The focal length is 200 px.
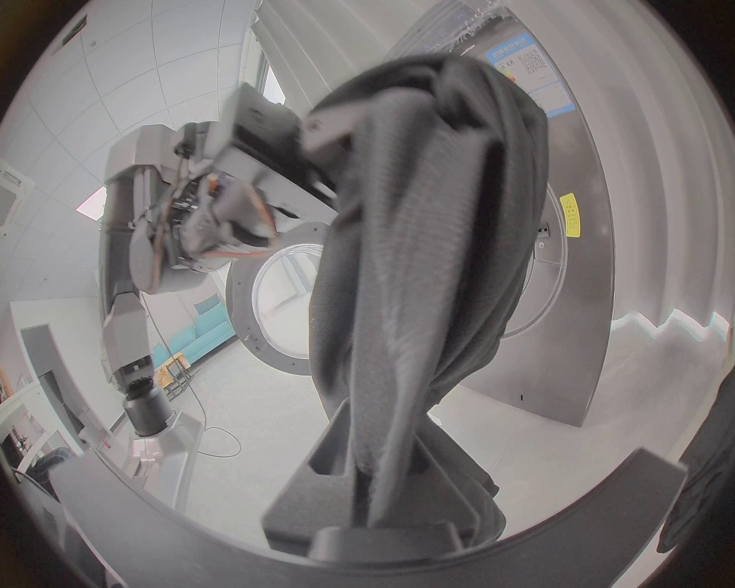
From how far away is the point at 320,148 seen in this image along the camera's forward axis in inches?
2.96

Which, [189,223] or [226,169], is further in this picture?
[189,223]

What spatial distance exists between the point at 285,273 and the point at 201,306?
3972mm

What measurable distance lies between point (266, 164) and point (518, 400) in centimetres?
60.7

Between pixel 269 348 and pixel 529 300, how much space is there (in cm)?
59.9

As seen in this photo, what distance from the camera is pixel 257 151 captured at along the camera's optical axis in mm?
60

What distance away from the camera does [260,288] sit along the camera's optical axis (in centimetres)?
46.4

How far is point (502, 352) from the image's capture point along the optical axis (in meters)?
0.370

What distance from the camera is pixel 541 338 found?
0.277 m

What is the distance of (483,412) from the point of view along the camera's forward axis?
454mm

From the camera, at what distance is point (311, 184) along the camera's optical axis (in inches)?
3.65

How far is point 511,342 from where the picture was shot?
1.112ft

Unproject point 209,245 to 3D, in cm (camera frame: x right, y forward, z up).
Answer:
(-10.8, 11.1, 3.3)

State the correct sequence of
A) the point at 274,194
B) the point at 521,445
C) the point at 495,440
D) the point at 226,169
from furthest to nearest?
the point at 495,440
the point at 521,445
the point at 274,194
the point at 226,169

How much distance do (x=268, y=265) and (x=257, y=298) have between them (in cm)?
9.1

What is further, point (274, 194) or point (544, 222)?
point (544, 222)

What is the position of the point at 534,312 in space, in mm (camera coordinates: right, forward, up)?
(281, 276, -32)

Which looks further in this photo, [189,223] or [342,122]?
[189,223]

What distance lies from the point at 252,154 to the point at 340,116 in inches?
1.73

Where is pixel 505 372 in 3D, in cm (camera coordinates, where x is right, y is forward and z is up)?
(31.7, 38.3, -18.2)

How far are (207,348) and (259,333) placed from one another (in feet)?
11.250

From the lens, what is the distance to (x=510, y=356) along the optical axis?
354mm

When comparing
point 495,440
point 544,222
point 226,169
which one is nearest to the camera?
point 226,169
